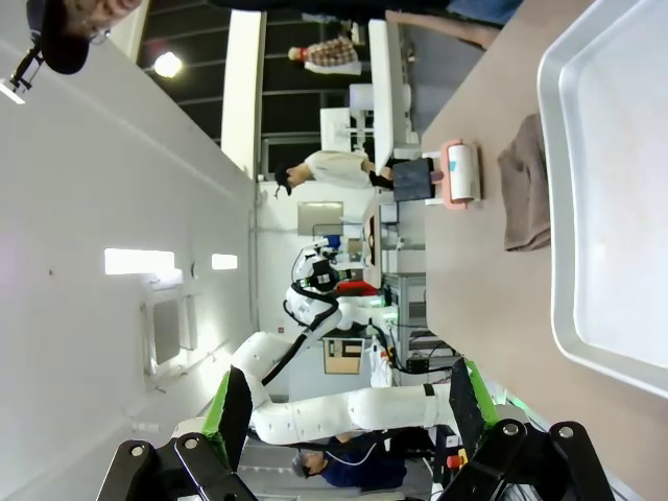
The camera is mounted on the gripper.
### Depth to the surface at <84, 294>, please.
189.3 centimeters

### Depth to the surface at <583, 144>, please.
35.1 centimeters

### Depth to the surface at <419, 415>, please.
91.4 centimeters

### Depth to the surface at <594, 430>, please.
36.1 centimeters

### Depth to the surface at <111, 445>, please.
204.8 centimeters

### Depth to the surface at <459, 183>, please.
69.9 centimeters

